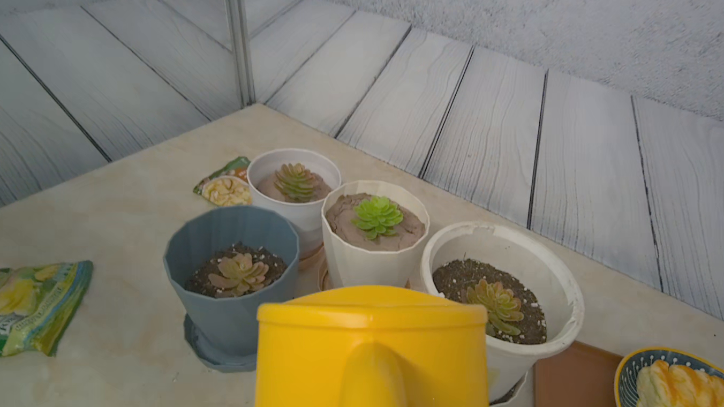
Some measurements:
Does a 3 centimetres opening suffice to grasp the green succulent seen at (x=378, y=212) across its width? No.
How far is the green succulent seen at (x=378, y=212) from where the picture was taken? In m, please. 0.441
